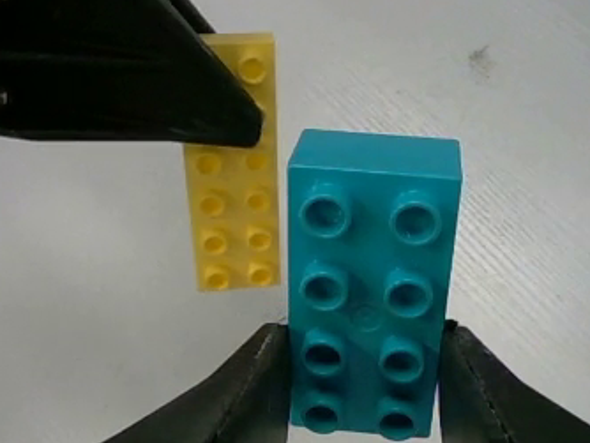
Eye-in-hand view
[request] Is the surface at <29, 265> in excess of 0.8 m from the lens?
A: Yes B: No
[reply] B
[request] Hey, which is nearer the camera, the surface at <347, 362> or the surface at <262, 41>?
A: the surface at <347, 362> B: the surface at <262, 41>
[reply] A
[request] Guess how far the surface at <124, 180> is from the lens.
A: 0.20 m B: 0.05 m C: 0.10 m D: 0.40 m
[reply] D
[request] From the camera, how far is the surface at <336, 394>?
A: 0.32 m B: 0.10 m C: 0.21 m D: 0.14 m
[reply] D
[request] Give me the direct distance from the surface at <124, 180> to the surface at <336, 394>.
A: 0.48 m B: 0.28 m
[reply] B
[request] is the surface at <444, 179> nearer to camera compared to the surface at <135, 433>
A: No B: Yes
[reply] A
